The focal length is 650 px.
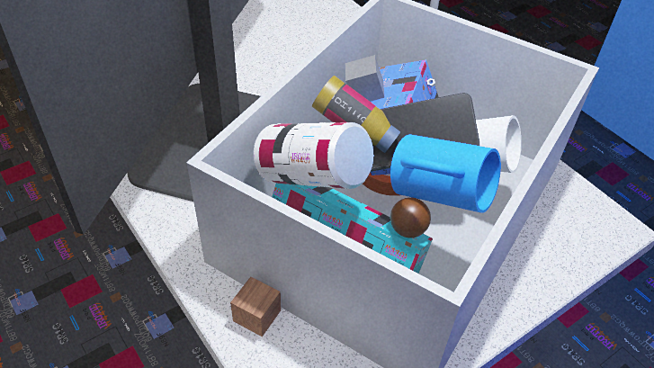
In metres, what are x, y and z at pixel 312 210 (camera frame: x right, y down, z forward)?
(-0.016, 0.029, 0.723)

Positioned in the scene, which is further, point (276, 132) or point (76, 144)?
point (276, 132)

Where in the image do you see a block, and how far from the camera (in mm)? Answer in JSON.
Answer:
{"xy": [365, 77], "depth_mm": 795}

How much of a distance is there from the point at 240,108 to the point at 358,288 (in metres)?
0.423

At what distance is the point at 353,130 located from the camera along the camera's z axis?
63.6cm

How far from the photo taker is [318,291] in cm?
66.3

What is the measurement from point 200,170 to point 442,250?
321mm

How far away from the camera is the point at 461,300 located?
0.548m

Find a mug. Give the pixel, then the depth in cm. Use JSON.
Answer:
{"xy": [456, 172], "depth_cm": 60.8}

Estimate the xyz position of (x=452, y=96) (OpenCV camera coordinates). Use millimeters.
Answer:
(145, -100, 744)

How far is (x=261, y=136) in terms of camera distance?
27.45 inches

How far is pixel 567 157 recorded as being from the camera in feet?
6.381

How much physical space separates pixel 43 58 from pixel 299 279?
0.322 m

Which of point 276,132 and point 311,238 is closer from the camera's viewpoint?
point 311,238

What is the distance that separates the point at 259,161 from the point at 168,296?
973 millimetres

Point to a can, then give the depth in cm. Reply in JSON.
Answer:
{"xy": [314, 154], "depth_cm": 63.2}

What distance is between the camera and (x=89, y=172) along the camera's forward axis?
1.962ft

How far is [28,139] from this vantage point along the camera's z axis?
191.6 cm

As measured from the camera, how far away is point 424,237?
0.699m

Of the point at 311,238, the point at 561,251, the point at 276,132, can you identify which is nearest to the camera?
the point at 311,238
